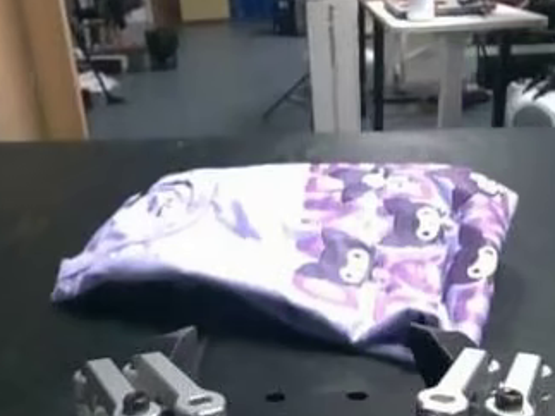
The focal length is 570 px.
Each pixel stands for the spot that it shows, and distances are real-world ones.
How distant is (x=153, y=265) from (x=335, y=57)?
105.5cm

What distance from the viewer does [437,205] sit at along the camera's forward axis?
0.379m

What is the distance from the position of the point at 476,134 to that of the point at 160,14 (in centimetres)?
687.4

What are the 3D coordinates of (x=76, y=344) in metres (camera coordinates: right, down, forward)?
(-0.123, 0.083, 0.344)

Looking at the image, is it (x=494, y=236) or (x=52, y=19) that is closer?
(x=494, y=236)

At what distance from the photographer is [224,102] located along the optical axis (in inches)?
158.58

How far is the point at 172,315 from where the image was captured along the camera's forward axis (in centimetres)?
36.4

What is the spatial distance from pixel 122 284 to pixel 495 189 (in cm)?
27.0

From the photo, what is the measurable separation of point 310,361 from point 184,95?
4.113 m

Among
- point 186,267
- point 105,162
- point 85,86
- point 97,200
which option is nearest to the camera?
point 186,267

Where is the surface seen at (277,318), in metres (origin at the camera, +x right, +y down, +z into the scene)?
(0.000, 0.068, 0.350)

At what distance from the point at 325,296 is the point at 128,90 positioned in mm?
4496

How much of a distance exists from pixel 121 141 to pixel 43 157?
3.56 inches

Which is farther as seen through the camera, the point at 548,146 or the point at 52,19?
the point at 52,19

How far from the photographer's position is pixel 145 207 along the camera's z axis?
42.4cm

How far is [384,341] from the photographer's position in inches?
12.52

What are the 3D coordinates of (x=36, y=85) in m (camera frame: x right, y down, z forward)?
(-1.047, -0.534, 2.443)

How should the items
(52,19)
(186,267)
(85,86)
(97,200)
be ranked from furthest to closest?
(85,86) > (52,19) > (97,200) > (186,267)

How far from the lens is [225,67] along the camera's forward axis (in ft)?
16.550

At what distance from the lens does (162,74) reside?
4.993m

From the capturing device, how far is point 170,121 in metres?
3.674

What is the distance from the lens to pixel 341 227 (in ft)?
1.217

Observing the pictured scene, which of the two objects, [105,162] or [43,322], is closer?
[43,322]
